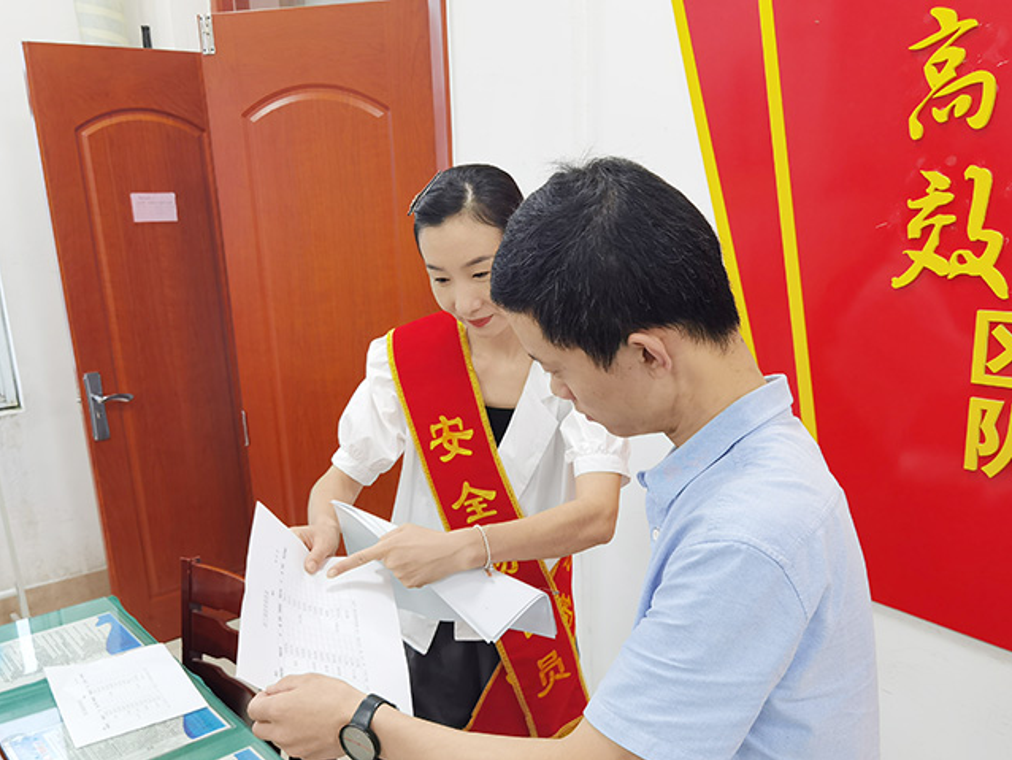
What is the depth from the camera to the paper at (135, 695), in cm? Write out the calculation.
Edges: (58, 709), (184, 670)
Real size across the line of sight: about 23.8 cm
Apparent size = sqrt((184 - 58)^2 + (709 - 670)^2) = 132 px
Focal length: about 950 px
Depth = focal length * real size / apparent size = 950 * 23.8 / 132 = 171.3 cm
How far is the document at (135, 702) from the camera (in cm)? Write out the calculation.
Edges: (58, 709), (184, 670)
Real size across the line of sight: about 23.8 cm
Apparent size = sqrt((184 - 58)^2 + (709 - 670)^2) = 132 px
Depth = focal length * real size / apparent size = 950 * 23.8 / 132 = 171.3 cm
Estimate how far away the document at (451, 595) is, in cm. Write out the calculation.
Edges: (342, 540), (556, 635)
Real size across the line of sight: about 28.7 cm
Apparent size = sqrt((556 - 342)^2 + (635 - 540)^2) = 234 px
Depth = focal length * real size / apparent size = 950 * 28.7 / 234 = 116.5 cm
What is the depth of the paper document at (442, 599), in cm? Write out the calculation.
Edges: (342, 540), (556, 634)
Real size across the line of sight: about 28.7 cm
Apparent size = sqrt((556 - 342)^2 + (634 - 540)^2) = 234 px
Depth = focal length * real size / apparent size = 950 * 28.7 / 234 = 116.5 cm
